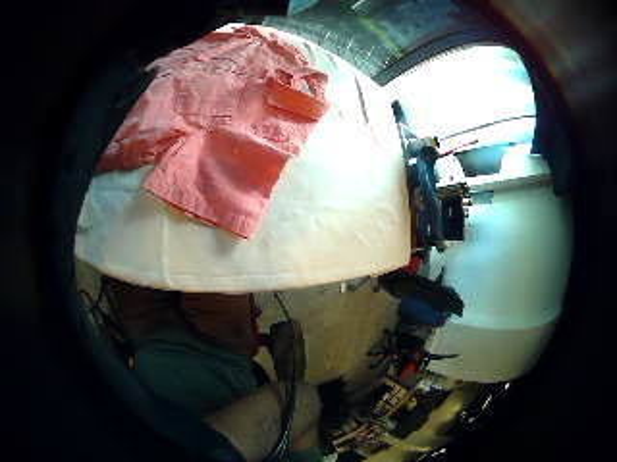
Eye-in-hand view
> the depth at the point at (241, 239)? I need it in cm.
18.7 centimetres.
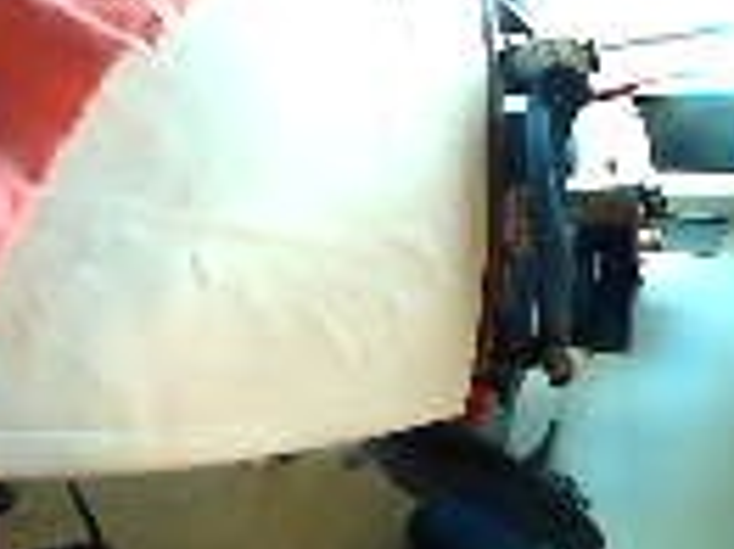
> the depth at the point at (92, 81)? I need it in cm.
14.3 centimetres.
